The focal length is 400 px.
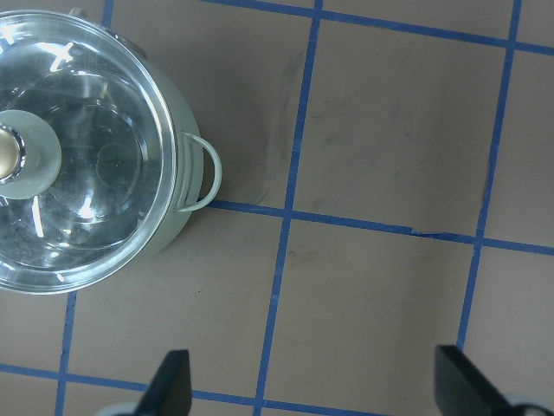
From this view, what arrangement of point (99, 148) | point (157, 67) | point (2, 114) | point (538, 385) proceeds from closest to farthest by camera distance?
point (2, 114), point (99, 148), point (157, 67), point (538, 385)

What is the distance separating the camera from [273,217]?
48.4 centimetres

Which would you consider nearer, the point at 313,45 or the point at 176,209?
the point at 176,209

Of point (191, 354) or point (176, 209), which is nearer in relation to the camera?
point (176, 209)

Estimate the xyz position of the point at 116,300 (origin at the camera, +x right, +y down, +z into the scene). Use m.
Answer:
(-0.202, 0.116, 0.487)

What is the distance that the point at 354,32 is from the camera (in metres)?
0.472

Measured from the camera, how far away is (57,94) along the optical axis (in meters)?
0.362

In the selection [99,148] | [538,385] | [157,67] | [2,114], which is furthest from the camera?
[538,385]

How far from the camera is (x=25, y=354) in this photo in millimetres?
490

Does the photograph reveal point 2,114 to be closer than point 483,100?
Yes

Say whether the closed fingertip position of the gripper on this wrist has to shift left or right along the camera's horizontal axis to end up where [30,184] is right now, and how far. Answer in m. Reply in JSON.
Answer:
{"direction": "left", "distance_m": 0.202}

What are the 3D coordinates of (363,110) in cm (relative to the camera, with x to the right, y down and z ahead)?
(9.8, -11.3, 47.7)

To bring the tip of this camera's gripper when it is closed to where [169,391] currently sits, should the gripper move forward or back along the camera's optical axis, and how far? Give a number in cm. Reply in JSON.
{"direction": "back", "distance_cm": 4.2}

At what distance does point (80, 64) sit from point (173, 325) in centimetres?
30.8

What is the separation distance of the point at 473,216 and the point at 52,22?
0.482 meters

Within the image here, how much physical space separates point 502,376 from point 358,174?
12.33 inches

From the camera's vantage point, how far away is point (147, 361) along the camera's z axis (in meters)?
0.493

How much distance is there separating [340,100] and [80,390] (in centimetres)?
47.7

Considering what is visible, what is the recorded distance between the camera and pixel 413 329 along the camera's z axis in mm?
495

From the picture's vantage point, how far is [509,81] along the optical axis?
18.82 inches

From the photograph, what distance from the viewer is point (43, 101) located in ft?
1.194

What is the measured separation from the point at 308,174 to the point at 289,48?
150mm

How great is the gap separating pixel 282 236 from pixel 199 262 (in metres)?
0.106

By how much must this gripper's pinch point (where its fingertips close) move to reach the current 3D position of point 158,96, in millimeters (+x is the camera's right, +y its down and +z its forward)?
(-116, -153, 181)

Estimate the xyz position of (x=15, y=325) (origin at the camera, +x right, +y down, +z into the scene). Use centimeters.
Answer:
(-32.8, 14.7, 48.7)

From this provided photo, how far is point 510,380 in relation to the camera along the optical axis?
50.1cm

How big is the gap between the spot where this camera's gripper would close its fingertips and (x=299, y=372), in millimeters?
367
